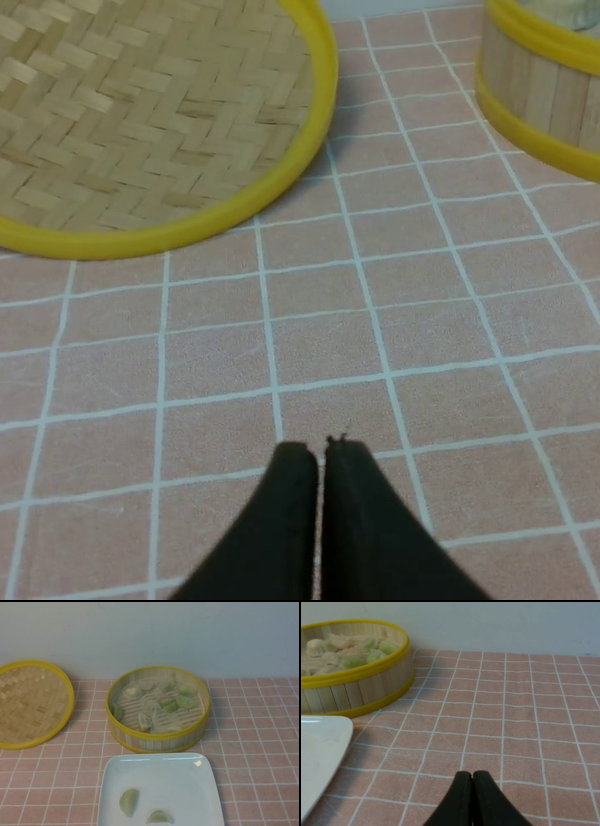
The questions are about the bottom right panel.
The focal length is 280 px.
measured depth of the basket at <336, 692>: 0.399 m.
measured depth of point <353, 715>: 0.423 m.
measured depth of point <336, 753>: 0.332 m.
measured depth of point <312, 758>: 0.350 m.
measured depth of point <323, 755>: 0.352 m.
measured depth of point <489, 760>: 0.340 m.
